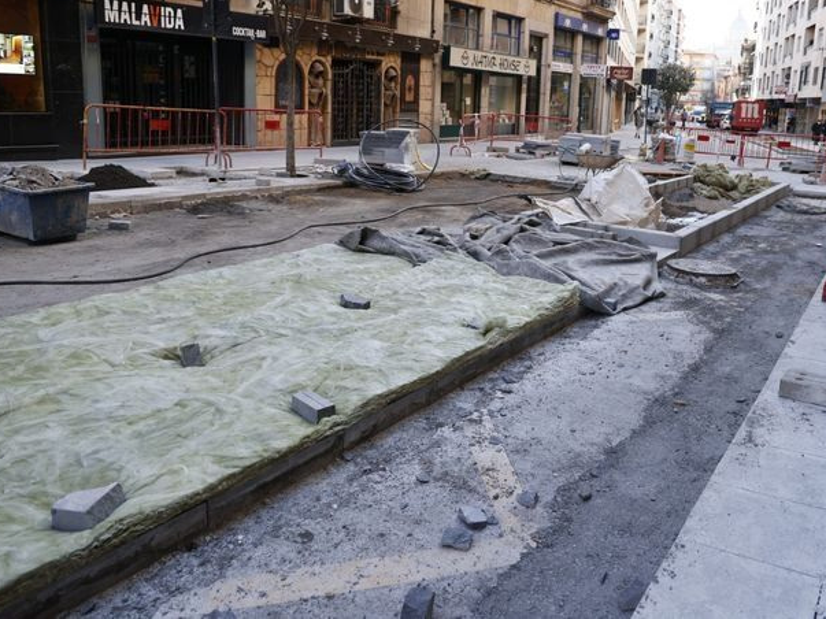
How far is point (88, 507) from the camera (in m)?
2.600
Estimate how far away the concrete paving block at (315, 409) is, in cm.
359.4
